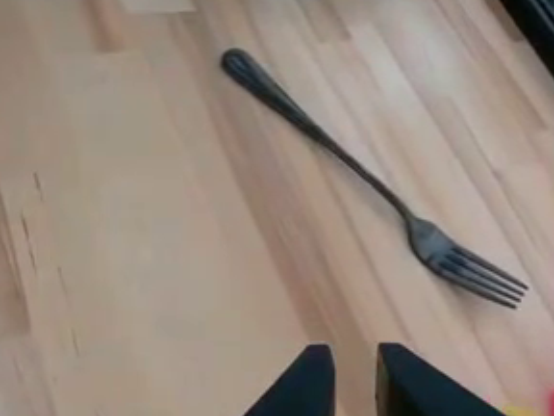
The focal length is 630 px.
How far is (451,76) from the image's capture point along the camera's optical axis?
419mm

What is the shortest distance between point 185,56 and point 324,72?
0.08 m

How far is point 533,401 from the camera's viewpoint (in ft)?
0.99

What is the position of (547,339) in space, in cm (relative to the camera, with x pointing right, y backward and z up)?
(14.6, -32.5, -7.1)

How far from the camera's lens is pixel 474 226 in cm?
35.3

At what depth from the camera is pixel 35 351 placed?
24.2cm

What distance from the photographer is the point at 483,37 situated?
1.497ft

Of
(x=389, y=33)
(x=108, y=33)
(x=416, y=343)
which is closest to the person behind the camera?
(x=416, y=343)

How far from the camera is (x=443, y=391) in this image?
81 millimetres

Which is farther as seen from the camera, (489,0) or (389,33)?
(489,0)

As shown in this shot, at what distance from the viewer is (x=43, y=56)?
0.32 meters

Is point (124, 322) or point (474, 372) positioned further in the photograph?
point (474, 372)

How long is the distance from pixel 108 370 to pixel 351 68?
23.6 centimetres

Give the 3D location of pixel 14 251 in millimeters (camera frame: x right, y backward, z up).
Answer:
(-108, -261, -18)

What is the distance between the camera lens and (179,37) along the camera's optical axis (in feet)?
1.17

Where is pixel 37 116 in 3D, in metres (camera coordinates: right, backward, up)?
(-0.112, -0.300, 0.042)

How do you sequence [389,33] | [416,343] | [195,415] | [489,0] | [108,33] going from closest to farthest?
[195,415]
[416,343]
[108,33]
[389,33]
[489,0]

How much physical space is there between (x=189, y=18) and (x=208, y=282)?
166mm

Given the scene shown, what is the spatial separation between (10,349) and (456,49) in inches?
13.51

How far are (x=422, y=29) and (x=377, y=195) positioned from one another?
15.5 centimetres

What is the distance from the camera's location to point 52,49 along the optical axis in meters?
0.32

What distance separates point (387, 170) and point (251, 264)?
10.8 cm

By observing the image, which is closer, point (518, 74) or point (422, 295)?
point (422, 295)
